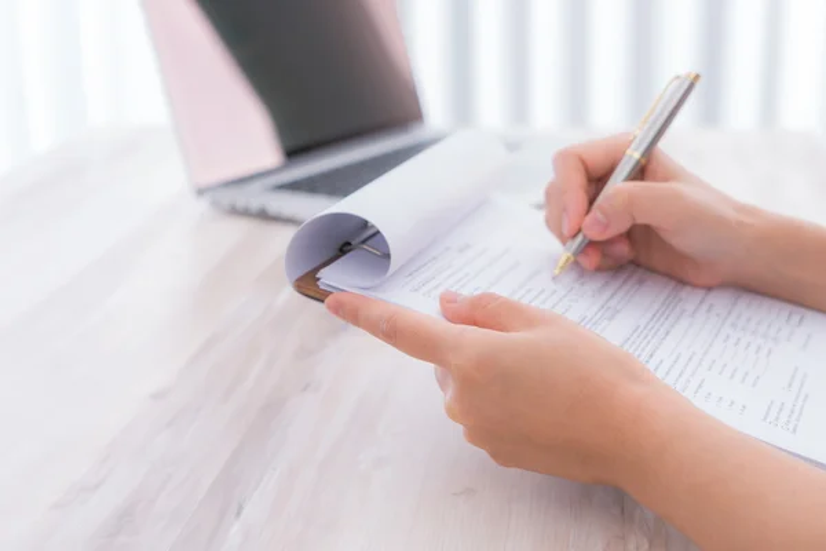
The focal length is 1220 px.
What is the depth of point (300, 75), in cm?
123.3
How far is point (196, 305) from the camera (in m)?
0.956
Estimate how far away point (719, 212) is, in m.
0.900
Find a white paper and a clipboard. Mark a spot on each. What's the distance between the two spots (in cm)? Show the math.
White paper: at (406, 205), depth: about 89.4 cm
Clipboard: at (344, 250), depth: about 89.6 cm
Difference in the image plane: about 5.6 cm
Depth difference = 89.6 - 89.4 = 0.2 cm
Distance = sqrt(difference in the image plane^2 + depth difference^2) = sqrt(5.6^2 + 0.2^2) = 5.6 cm
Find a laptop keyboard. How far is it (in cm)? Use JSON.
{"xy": [355, 172], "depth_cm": 119.2}
